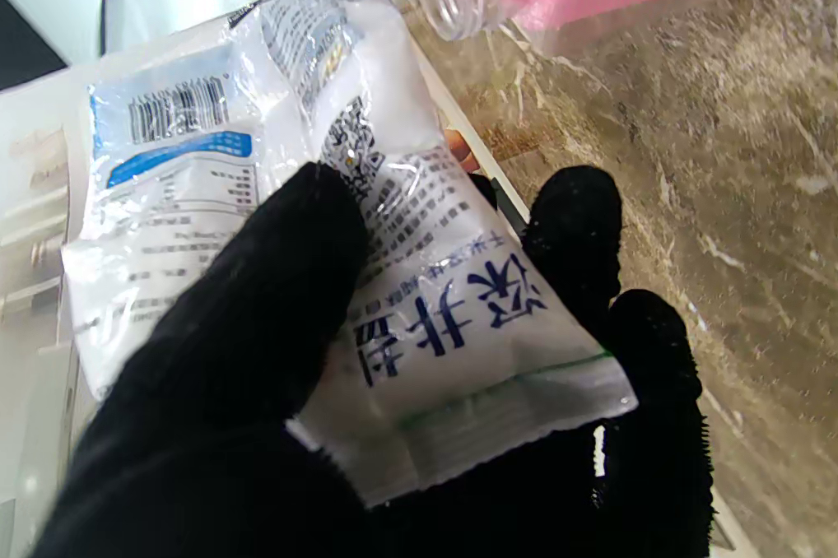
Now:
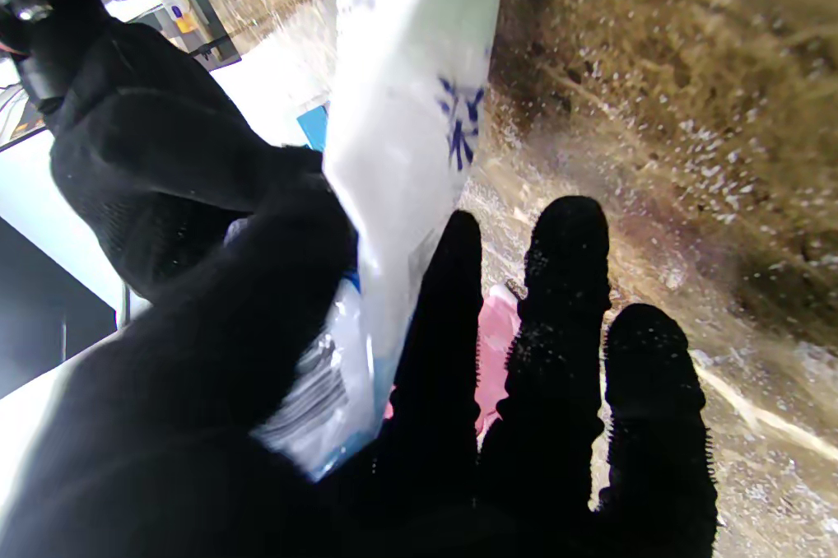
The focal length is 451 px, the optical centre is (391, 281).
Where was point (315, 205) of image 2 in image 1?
moved
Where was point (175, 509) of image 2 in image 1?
on the gripper
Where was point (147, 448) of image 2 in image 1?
on the gripper
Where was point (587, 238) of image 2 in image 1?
moved
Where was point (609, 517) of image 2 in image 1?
on the gripper
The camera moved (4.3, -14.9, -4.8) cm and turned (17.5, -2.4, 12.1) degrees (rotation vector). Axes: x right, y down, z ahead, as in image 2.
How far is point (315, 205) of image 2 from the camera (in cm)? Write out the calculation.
Same point in image 1: it moved, so can't triangulate
Depth by eye ≈ 8.3 cm
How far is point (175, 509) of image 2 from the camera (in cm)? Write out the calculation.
Same point in image 1: it moves with the camera, so can't triangulate
Depth by eye ≈ 5.0 cm
